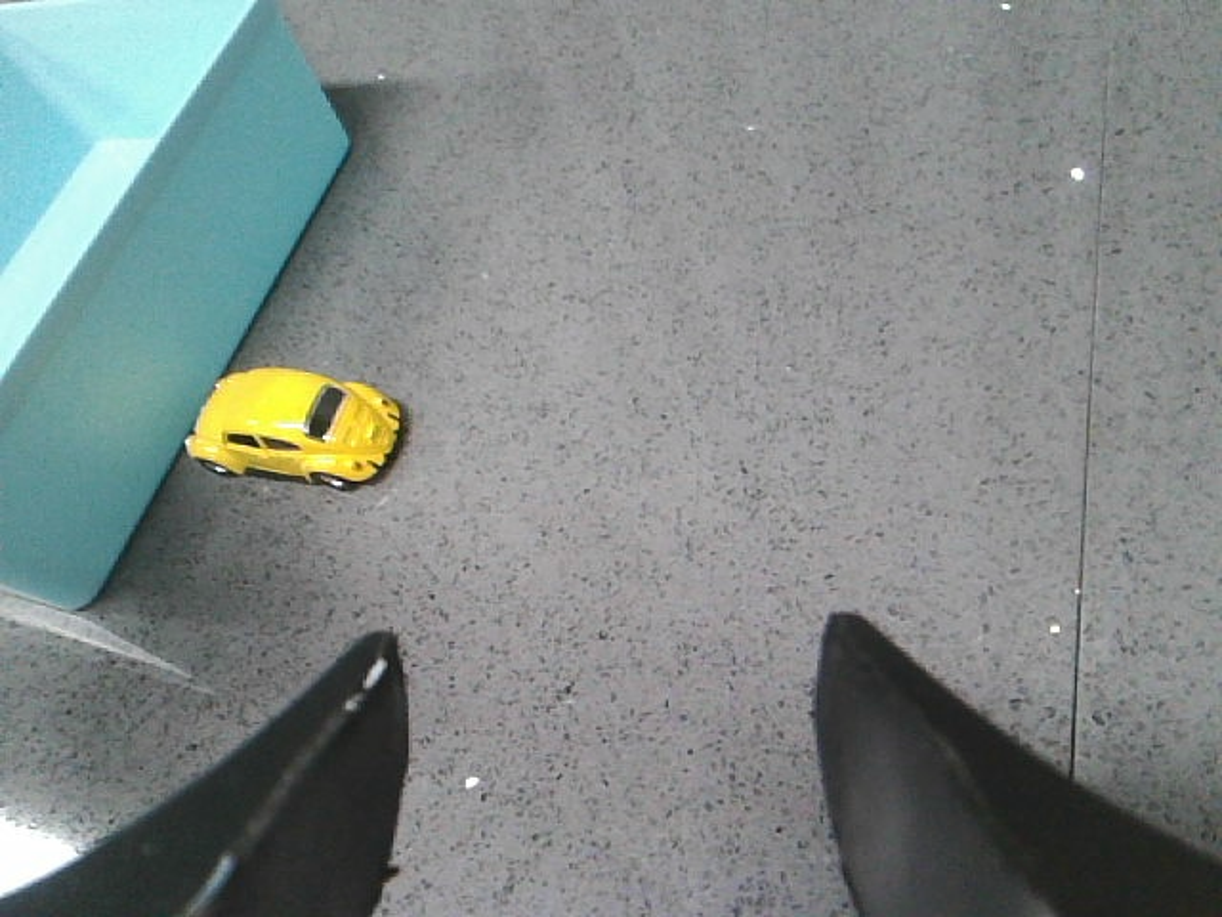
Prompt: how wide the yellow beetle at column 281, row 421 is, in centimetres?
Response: 4.7 cm

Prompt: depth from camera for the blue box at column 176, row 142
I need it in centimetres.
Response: 43.5 cm

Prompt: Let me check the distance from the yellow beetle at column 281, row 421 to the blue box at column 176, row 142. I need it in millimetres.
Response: 143 mm

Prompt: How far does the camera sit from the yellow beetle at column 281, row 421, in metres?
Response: 0.408 m

